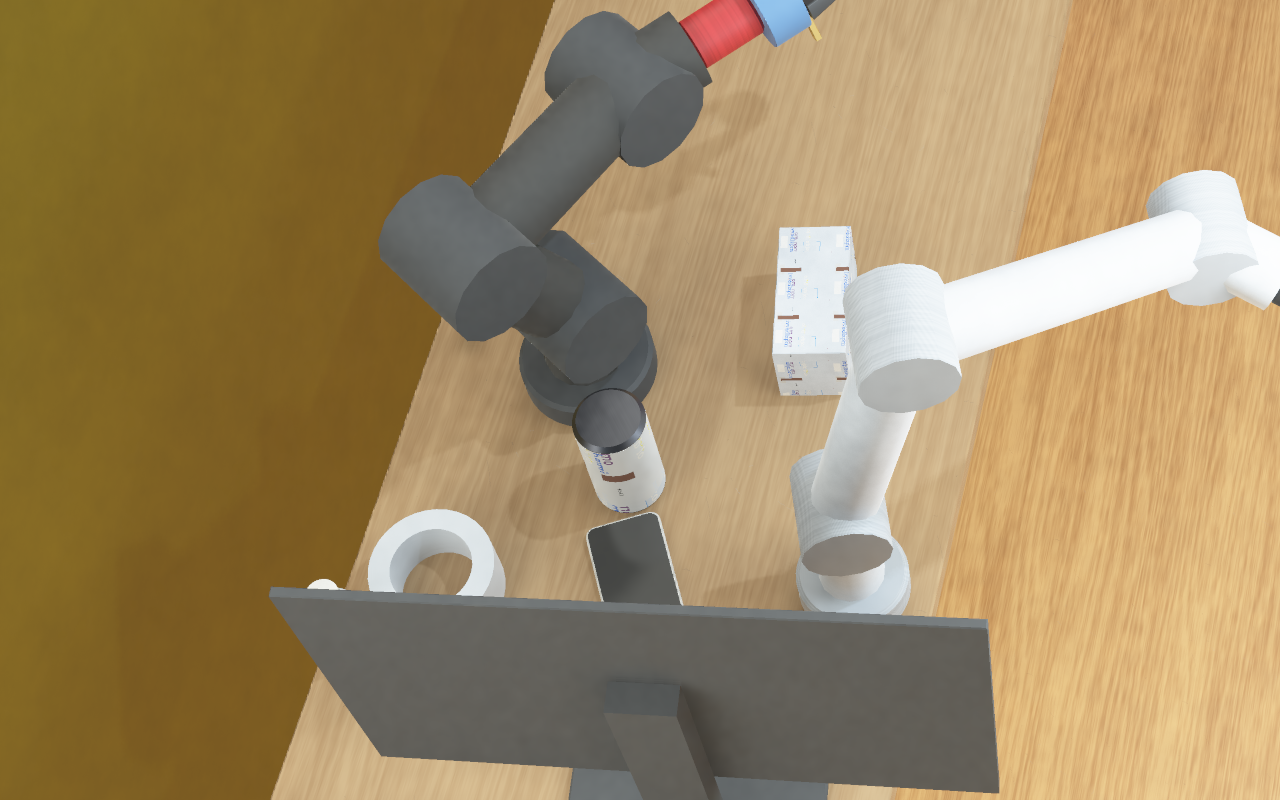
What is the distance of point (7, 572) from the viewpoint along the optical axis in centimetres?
212.8

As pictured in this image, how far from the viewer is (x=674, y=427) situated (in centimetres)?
211.5

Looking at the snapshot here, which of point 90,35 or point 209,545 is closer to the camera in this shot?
point 90,35

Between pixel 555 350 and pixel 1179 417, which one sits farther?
pixel 1179 417

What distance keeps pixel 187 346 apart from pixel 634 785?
77.5cm

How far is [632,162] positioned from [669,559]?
356 mm

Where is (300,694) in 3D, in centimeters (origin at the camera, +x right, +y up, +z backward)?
(-42.5, -36.9, -284.4)

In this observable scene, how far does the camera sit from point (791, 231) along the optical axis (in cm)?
211.1

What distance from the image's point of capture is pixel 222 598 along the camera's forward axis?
8.482ft

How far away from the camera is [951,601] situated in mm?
2985

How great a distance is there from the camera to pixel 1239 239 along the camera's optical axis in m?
1.797

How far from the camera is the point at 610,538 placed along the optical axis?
2058 millimetres

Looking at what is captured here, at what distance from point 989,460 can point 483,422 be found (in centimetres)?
111.9

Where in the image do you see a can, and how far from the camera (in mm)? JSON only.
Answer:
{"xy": [619, 450], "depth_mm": 1974}

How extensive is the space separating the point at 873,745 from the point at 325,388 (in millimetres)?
1211

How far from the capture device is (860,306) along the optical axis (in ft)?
5.386

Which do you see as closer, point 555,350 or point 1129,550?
point 555,350

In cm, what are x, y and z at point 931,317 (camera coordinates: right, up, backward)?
(20.8, 5.9, -162.4)
